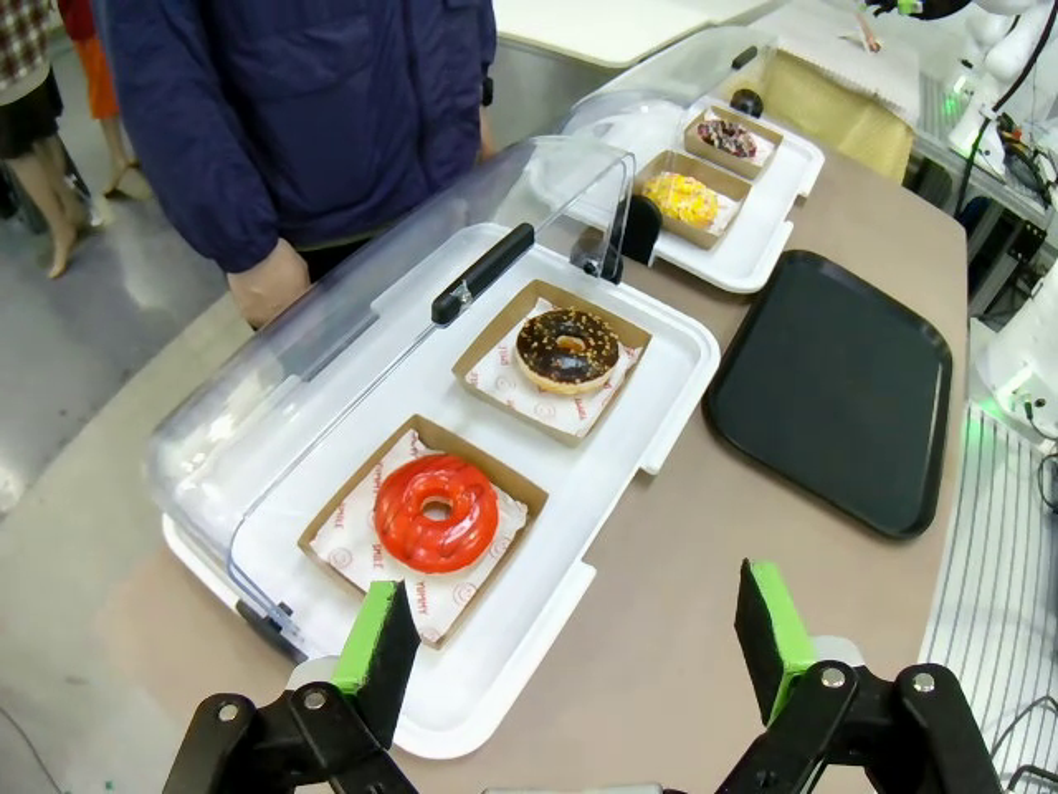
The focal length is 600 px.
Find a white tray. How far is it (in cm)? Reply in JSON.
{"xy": [465, 685], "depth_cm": 38.1}
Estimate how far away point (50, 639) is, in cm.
106.2
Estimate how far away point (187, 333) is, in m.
1.64
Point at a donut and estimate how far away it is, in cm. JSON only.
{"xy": [432, 545], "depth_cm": 40.6}
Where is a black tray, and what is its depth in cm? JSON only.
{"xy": [832, 384], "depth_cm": 58.5}
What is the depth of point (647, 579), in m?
0.45
